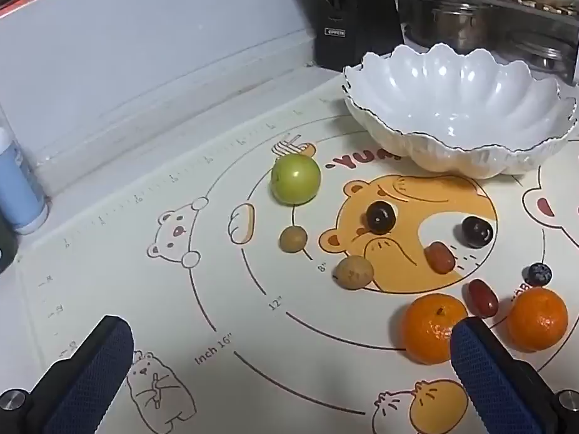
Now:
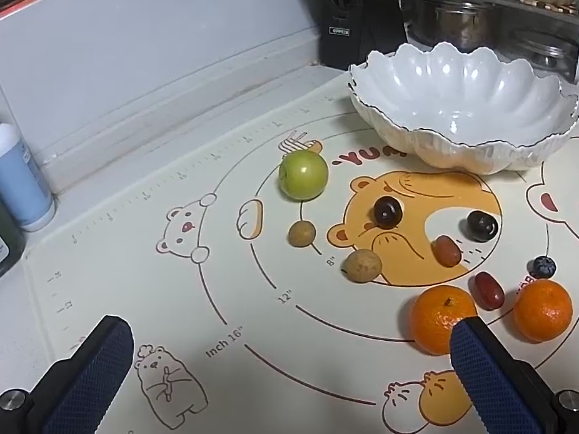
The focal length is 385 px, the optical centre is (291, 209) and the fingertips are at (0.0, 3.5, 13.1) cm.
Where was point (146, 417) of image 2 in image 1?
[134, 423]
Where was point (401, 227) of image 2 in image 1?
[394, 233]
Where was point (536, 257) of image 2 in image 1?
[532, 264]
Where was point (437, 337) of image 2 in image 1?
[428, 346]
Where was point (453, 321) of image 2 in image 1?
[446, 330]
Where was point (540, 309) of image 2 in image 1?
[535, 318]
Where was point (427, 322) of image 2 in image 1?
[419, 331]
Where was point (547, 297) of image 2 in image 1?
[542, 306]
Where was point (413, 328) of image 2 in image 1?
[404, 336]
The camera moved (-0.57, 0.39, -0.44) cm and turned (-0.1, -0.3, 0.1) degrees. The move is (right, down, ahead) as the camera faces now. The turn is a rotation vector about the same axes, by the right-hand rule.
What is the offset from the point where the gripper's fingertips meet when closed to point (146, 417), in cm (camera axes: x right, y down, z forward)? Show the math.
Same point in image 1: (134, 423)
Lens distortion: too large to triangulate
Estimated depth ≈ 22.9 cm
Right of the camera ≈ -10.2 cm
Down from the camera ≈ 14.6 cm
Offset = (right, down, depth) - fingertips = (-10.2, 14.6, 22.9) - (0.0, 3.5, 13.1) = (-10.2, 11.1, 9.8) cm
Between the fingers? no
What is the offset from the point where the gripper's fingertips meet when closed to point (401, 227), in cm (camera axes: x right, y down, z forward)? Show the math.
Same point in image 1: (394, 233)
Lens distortion: small
Without the rotation = (394, 233) rotated by (0.1, 0.3, -0.1) degrees = (396, 232)
Parallax in x = 396 - 401 = -5 px, too small to triangulate
Estimated depth ≈ 33.8 cm
Right of the camera ≈ 10.0 cm
Down from the camera ≈ 1.6 cm
Offset = (right, down, depth) - fingertips = (10.0, 1.6, 33.8) - (0.0, 3.5, 13.1) = (10.0, -1.9, 20.7) cm
Between the fingers? no
